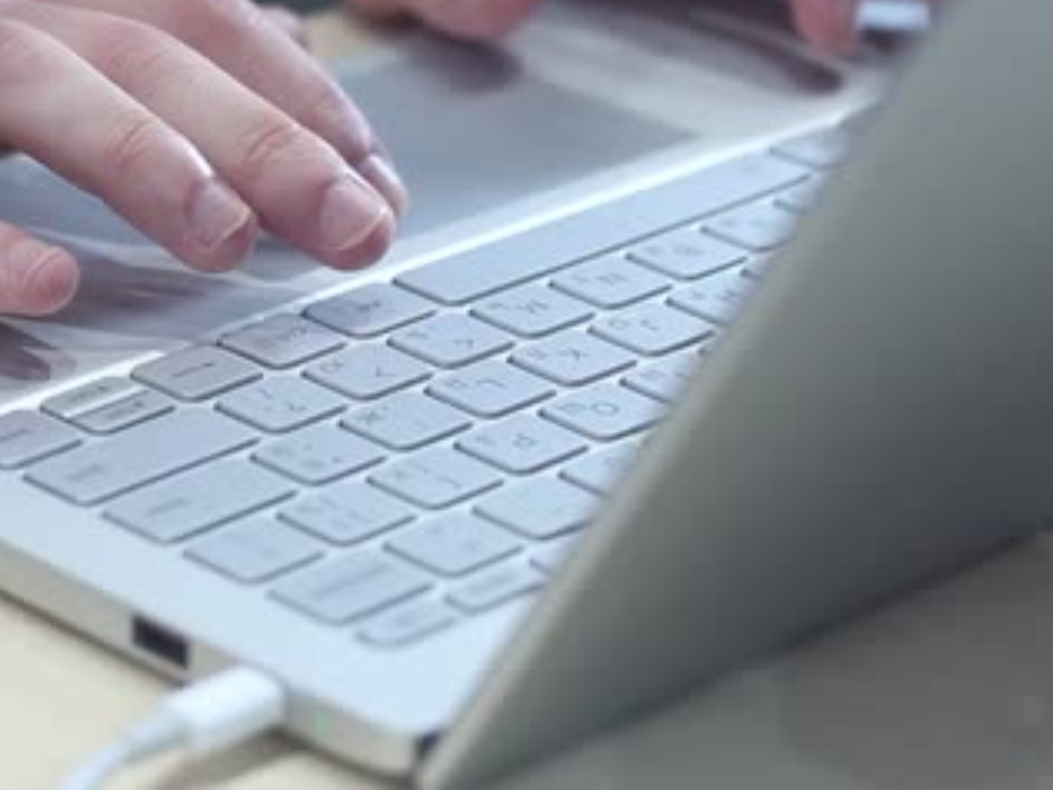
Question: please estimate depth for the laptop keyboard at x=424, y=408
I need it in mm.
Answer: About 869 millimeters

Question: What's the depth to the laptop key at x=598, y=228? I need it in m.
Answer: About 0.963 meters

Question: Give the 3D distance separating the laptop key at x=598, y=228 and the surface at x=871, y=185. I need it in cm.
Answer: About 25.3 centimeters

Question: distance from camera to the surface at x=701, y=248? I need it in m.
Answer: About 0.951 meters

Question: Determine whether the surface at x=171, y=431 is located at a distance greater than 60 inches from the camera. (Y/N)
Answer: N

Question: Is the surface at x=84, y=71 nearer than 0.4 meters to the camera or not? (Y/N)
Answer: N

